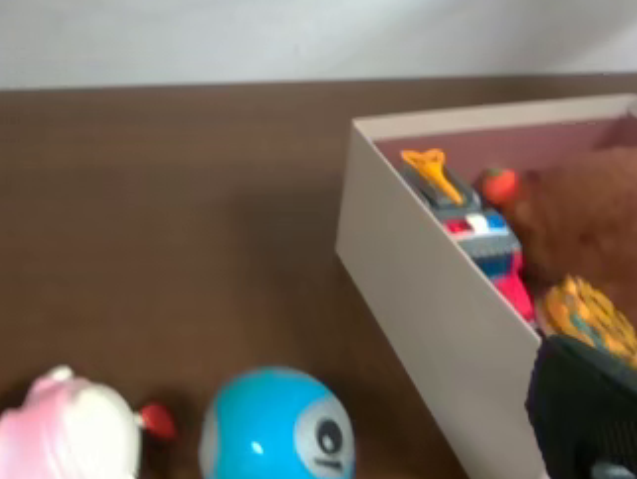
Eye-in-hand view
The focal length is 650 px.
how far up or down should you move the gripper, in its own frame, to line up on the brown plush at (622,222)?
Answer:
4.2 inches down
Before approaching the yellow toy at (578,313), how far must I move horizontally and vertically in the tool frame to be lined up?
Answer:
6.5 inches right / 5.2 inches down
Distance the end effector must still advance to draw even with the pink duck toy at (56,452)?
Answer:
3.5 inches
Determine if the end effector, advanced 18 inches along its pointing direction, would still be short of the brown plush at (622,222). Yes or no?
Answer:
no
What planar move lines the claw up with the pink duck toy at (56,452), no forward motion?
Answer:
2.5 inches left / 5.2 inches down
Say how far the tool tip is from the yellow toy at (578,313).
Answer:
10.6 inches
